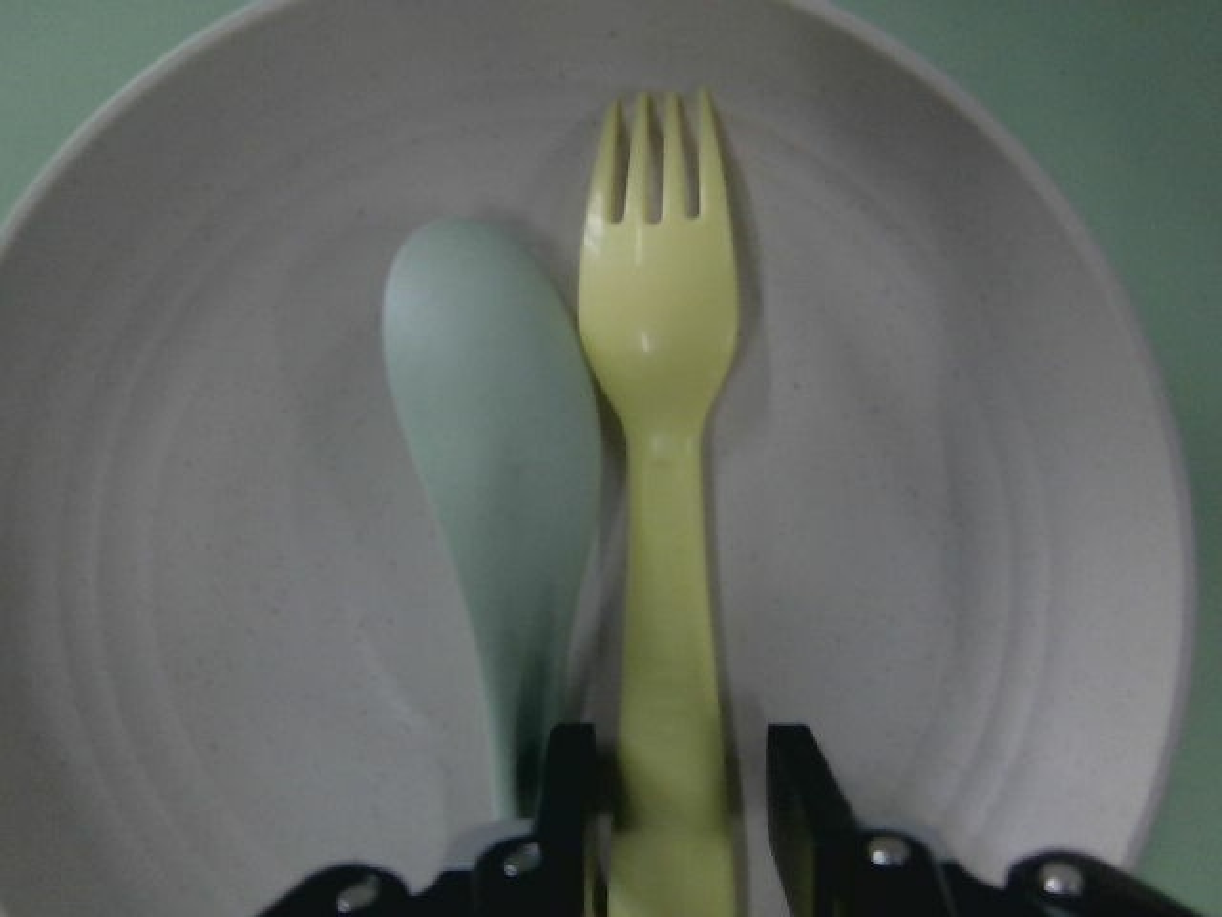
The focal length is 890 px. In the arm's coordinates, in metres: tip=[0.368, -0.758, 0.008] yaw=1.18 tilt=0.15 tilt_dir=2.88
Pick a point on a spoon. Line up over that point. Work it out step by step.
Spoon: pixel (485, 363)
Where the gripper would land: (681, 781)
Gap right in the image ~ -0.032 m
Gap up in the image ~ 0.075 m
Image right, in the arm's axes = (cos(yaw), sin(yaw)) = (cos(1.18), sin(1.18)) = (0.381, 0.925)
Image up, in the arm's axes = (-sin(yaw), cos(yaw)) = (-0.925, 0.381)
Move = gap right * image right + gap up * image up = -0.032 * (0.381, 0.925) + 0.075 * (-0.925, 0.381) = (-0.082, -0.001) m
Goal = tip + move = (0.368, -0.758) + (-0.082, -0.001) = (0.286, -0.759) m
Distance to move = sqrt((-0.082)**2 + (-0.001)**2) = 0.082 m
Lined up to begin with (within 0.02 m)? 0.082 >= 0.02, so no
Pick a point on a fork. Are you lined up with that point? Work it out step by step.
Fork: pixel (659, 277)
Where the gripper would land: (681, 781)
Gap right in the image ~ -0.003 m
Gap up in the image ~ 0.089 m
Image right, in the arm's axes = (cos(yaw), sin(yaw)) = (cos(1.18), sin(1.18)) = (0.381, 0.925)
Image up, in the arm's axes = (-sin(yaw), cos(yaw)) = (-0.925, 0.381)
Move = gap right * image right + gap up * image up = -0.003 * (0.381, 0.925) + 0.089 * (-0.925, 0.381) = (-0.083, 0.031) m
Goal = tip + move = (0.368, -0.758) + (-0.083, 0.031) = (0.285, -0.727) m
Distance to move = sqrt((-0.083)**2 + 0.031**2) = 0.089 m
Lined up (within 0.02 m)? 0.089 >= 0.02, so no
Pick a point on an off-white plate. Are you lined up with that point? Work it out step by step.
Off-white plate: pixel (239, 677)
Where the gripper would land: (681, 781)
Gap right in the image ~ -0.079 m
Gap up in the image ~ 0.021 m
Image right, in the arm's axes = (cos(yaw), sin(yaw)) = (cos(1.18), sin(1.18)) = (0.381, 0.925)
Image up, in the arm's axes = (-sin(yaw), cos(yaw)) = (-0.925, 0.381)
Move = gap right * image right + gap up * image up = -0.079 * (0.381, 0.925) + 0.021 * (-0.925, 0.381) = (-0.050, -0.065) m
Goal = tip + move = (0.368, -0.758) + (-0.050, -0.065) = (0.318, -0.823) m
Distance to move = sqrt((-0.050)**2 + (-0.065)**2) = 0.082 m
Lined up (within 0.02 m)? 0.082 >= 0.02, so no
